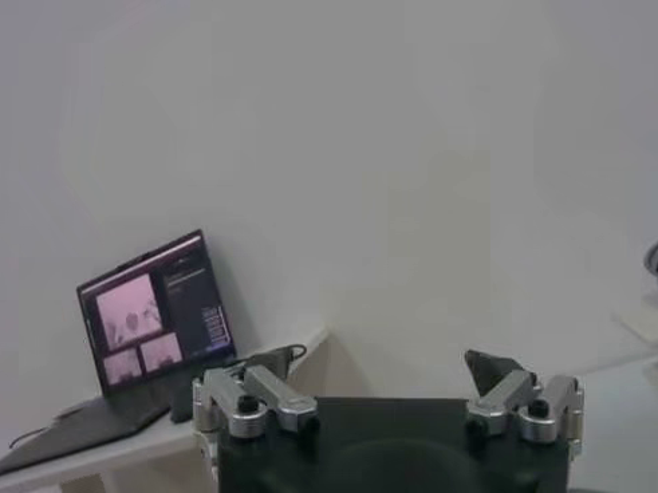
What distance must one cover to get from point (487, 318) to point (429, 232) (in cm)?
17.0

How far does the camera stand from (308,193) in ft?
2.634

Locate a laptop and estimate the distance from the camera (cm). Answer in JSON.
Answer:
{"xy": [156, 315], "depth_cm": 94.0}

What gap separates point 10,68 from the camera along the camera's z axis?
1.048 meters

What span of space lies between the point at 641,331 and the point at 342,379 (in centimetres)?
57.7

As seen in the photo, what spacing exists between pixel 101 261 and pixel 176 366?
303mm

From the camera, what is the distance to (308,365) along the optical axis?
33.29 inches

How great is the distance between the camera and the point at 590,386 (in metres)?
0.612

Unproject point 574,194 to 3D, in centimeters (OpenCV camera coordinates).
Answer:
(36.8, -7.7, 63.1)

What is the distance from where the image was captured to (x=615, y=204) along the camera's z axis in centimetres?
61.0

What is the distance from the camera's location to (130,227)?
97.4 centimetres

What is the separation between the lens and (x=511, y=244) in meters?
0.676

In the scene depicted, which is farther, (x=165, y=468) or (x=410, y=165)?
(x=165, y=468)

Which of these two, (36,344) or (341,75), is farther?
(36,344)

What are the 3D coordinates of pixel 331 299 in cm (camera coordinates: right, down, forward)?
(0.7, 9.7, 81.1)

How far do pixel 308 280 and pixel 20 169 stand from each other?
2.509 ft

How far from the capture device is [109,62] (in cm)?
93.9

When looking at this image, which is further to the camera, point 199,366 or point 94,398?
point 94,398
